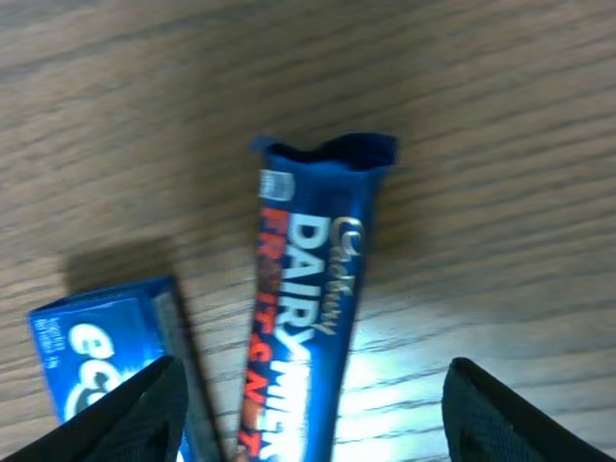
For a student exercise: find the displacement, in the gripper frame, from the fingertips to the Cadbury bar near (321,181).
right by 0.3 cm; up by 3.7 cm; forward by 3.1 cm
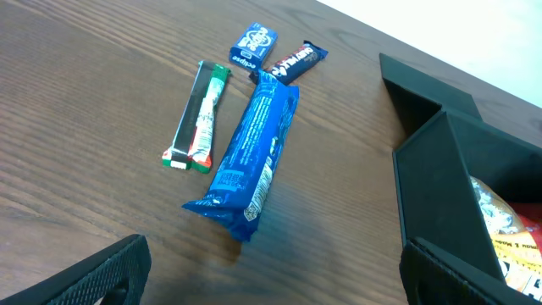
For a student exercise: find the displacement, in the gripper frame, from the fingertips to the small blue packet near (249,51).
left by 2.8 cm; up by 3.8 cm; forward by 27.3 cm
